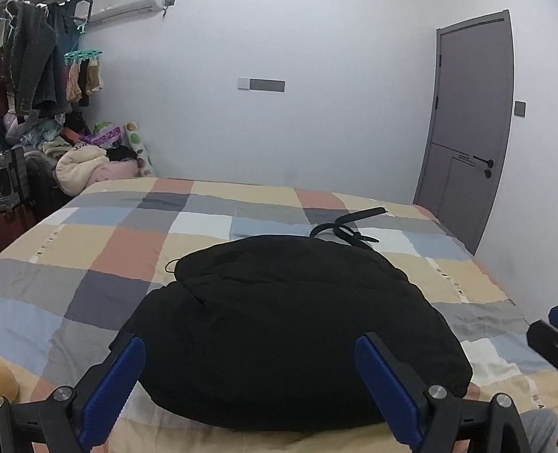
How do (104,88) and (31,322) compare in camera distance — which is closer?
(31,322)

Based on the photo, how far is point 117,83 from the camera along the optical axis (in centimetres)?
171.5

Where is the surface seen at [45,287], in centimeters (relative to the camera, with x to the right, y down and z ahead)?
(-55.3, 12.7, 45.4)

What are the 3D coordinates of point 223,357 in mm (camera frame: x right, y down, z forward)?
(-61, 148, 275)

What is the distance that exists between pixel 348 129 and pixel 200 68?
3.978 feet

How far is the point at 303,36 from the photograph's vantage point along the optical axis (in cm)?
166.1

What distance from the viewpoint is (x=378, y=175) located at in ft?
6.956

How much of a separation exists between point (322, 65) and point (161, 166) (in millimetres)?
1512

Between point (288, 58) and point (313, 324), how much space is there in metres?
1.984

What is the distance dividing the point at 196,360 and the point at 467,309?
68.5 centimetres

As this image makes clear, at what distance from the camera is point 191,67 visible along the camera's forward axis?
5.692 ft

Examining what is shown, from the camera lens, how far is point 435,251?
0.853 m

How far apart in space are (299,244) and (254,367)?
0.235 meters

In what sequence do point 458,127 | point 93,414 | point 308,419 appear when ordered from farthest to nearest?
point 458,127, point 308,419, point 93,414

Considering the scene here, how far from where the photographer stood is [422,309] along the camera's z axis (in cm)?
36.9

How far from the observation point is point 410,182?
2.136 m

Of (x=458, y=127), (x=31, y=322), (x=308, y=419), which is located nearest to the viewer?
(x=308, y=419)

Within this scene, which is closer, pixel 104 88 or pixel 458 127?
pixel 458 127

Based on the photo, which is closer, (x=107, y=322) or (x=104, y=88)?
(x=107, y=322)

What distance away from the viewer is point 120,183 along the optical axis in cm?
114.3

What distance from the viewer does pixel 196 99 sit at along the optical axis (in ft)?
6.062

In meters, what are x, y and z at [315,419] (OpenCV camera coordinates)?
(0.051, 0.232, 0.267)

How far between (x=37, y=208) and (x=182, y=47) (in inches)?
64.03
